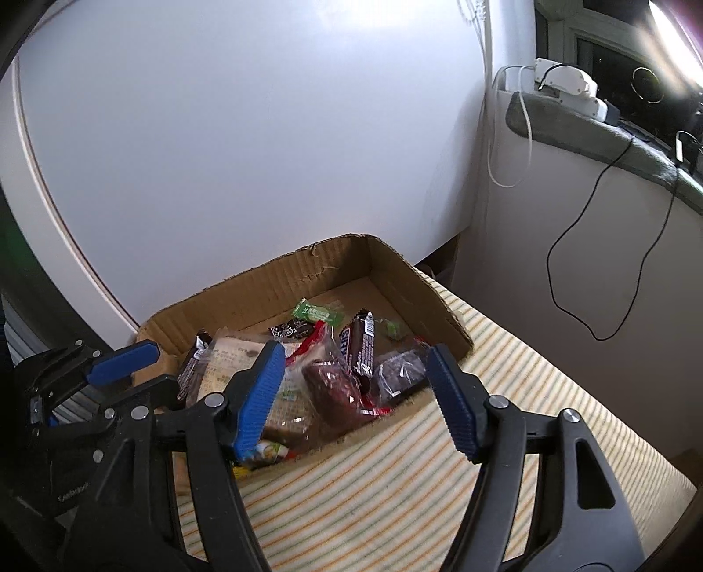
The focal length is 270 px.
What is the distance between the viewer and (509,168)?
402 millimetres

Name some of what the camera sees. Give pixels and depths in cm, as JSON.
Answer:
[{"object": "cardboard box", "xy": [394, 263], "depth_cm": 24.4}]

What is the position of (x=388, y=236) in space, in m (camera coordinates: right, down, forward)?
(0.053, -0.065, 0.406)

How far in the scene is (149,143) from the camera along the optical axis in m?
0.148

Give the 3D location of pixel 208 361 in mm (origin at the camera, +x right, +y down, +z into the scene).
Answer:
(-124, 70, 200)

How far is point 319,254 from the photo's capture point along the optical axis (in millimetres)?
266

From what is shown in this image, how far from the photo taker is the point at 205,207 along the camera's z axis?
214 millimetres

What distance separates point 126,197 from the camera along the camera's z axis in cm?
15.6

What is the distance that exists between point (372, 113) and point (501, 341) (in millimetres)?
280

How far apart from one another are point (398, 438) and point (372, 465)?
0.030 metres

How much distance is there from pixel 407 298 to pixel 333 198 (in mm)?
147

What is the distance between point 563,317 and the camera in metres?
0.422

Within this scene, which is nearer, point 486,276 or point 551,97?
point 551,97

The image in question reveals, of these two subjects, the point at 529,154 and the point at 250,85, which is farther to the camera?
the point at 529,154

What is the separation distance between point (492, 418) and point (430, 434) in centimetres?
14.0

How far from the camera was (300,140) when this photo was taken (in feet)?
0.783

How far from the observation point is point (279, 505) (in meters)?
0.145
